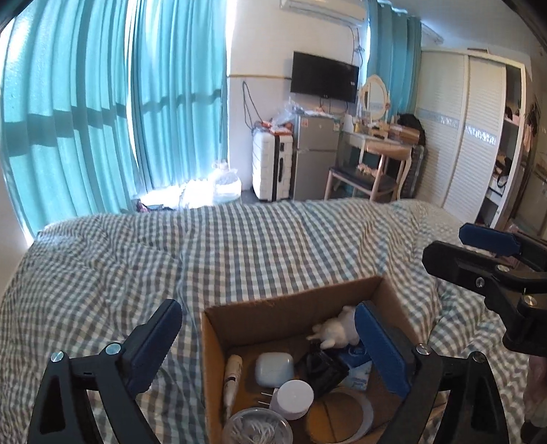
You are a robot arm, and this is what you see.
[INFO] point x=228, y=90 distance from viewpoint (feet): 5.8
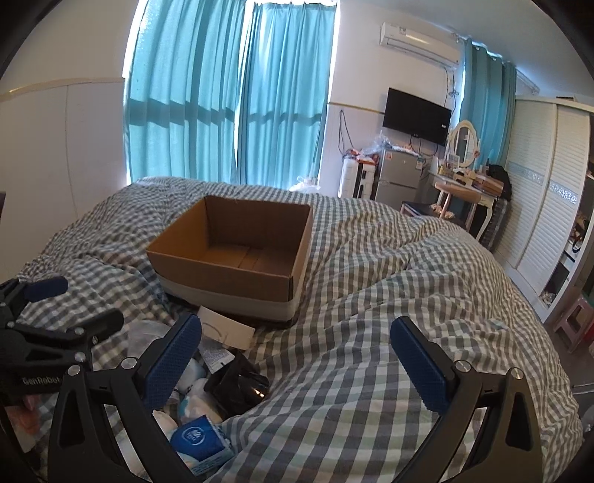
[INFO] point x=182, y=322 distance from viewpoint (feet): 0.3
